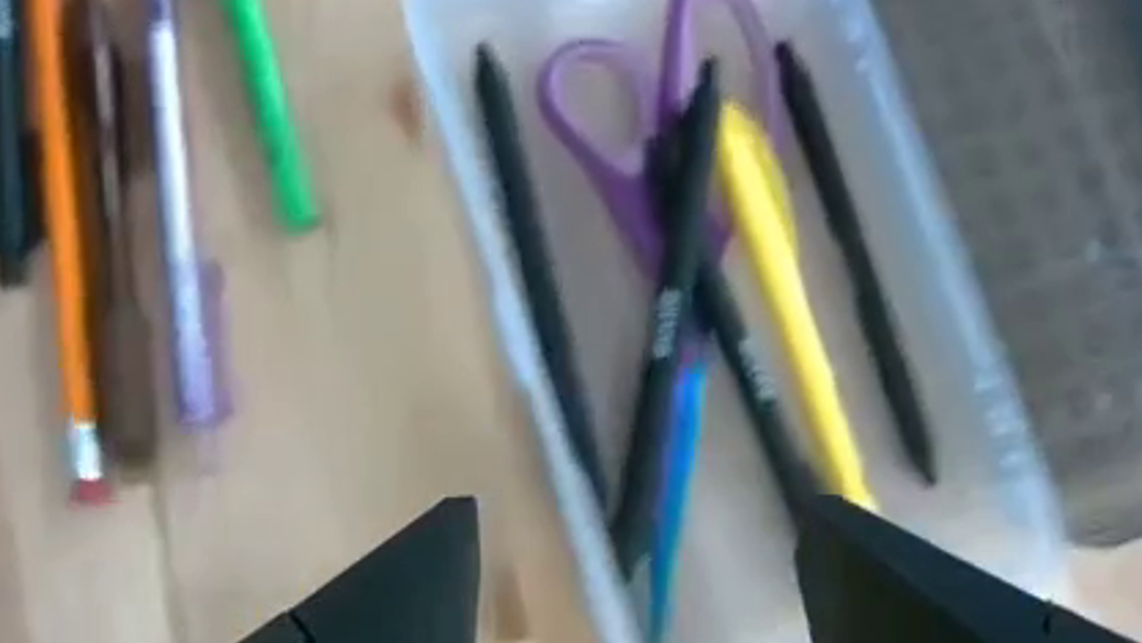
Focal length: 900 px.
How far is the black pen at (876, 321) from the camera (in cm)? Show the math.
Actual size ≈ 14.4 cm
Edges: (781, 42), (931, 481)
Apparent size = √((931 - 781)² + (481 - 42)²) = 464 px
Distance from the camera = focal length × actual size / apparent size = 900 × 14.4 / 464 = 27.9 cm
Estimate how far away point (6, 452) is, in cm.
21.6
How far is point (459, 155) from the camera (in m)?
0.254
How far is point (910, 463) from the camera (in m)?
0.272
